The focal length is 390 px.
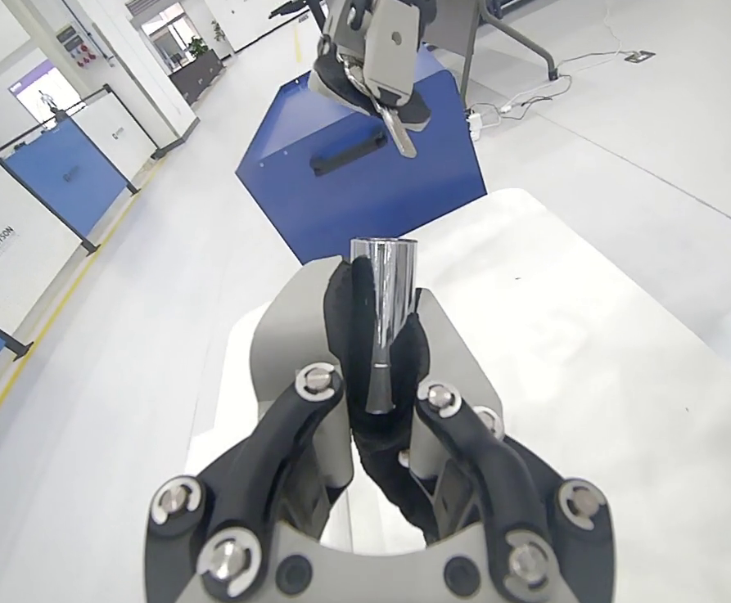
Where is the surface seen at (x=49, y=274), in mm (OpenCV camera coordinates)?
(-2804, -240, 3484)

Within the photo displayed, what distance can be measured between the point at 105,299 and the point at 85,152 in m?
2.579

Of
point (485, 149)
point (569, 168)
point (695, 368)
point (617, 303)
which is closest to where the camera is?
point (695, 368)

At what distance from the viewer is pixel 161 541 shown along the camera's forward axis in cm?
6.6

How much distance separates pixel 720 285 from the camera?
3.337 feet

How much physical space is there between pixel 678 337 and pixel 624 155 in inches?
60.84

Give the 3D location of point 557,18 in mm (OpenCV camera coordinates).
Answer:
(1541, -2288, 2983)

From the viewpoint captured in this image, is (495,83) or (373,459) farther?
(495,83)

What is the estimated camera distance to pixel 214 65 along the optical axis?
681.3cm

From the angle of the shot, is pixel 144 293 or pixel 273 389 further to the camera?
pixel 144 293

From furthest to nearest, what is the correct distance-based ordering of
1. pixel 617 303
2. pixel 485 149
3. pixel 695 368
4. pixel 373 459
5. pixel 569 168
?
pixel 485 149 → pixel 569 168 → pixel 617 303 → pixel 695 368 → pixel 373 459

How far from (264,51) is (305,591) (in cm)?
792.9

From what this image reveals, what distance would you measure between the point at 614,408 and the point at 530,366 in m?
0.094

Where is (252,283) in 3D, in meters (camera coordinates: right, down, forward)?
(-0.606, -0.096, 2.135)

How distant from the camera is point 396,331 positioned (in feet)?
0.357

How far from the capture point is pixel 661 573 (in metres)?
0.261

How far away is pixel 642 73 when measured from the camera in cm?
192.6

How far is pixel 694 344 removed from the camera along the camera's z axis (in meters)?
0.363

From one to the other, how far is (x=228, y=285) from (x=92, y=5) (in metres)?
4.534

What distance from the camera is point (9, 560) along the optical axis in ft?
4.812

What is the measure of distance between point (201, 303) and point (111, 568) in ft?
4.286

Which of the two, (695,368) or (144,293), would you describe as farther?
(144,293)

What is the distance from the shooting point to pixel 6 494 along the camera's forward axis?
5.846ft
